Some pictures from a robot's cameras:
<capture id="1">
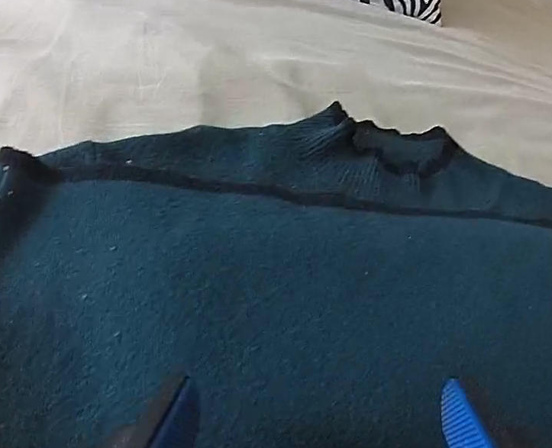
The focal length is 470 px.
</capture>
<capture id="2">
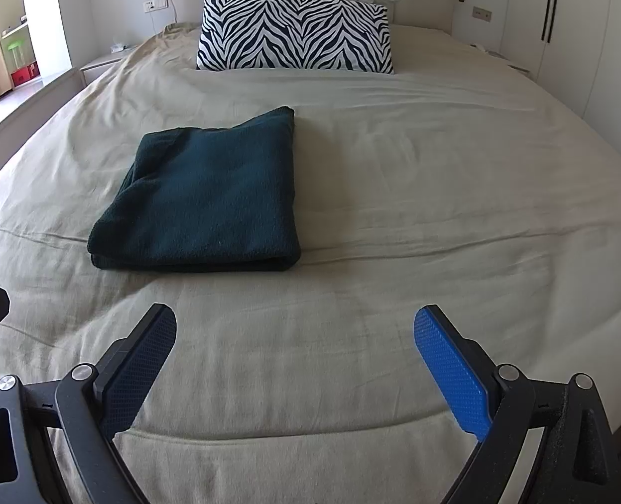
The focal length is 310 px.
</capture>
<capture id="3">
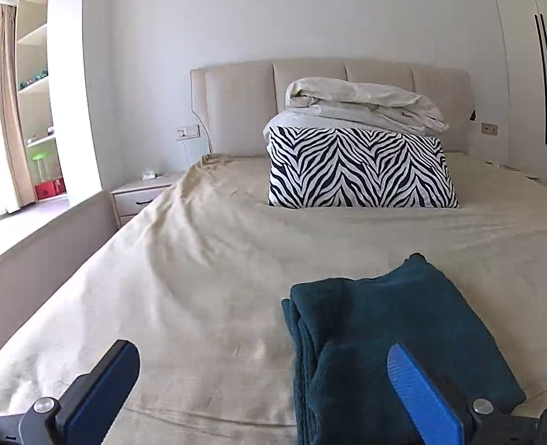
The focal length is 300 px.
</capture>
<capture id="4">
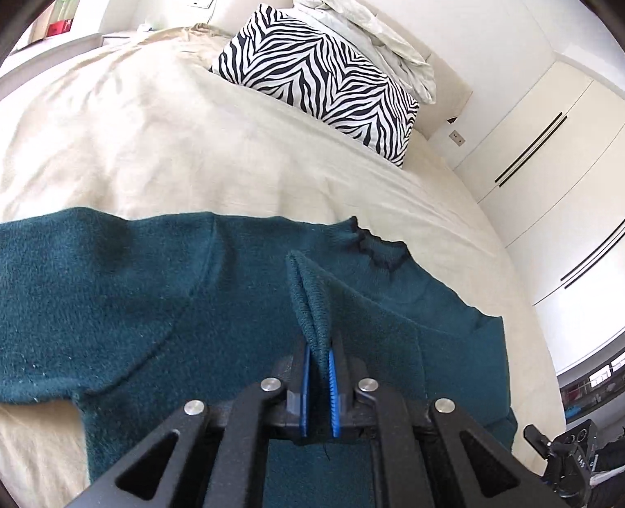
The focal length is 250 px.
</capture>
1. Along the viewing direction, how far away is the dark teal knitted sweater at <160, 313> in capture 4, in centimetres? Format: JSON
{"answer_cm": 13.3}
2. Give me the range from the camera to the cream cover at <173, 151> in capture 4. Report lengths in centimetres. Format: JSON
{"answer_cm": 23.1}
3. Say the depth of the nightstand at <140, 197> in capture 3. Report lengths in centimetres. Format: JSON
{"answer_cm": 176.7}
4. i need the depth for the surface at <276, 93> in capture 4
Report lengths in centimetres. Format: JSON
{"answer_cm": 53.1}
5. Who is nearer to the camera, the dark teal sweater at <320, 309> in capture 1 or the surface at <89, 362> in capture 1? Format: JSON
{"answer": "surface at <89, 362> in capture 1"}
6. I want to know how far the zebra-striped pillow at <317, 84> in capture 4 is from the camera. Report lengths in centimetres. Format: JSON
{"answer_cm": 52.5}
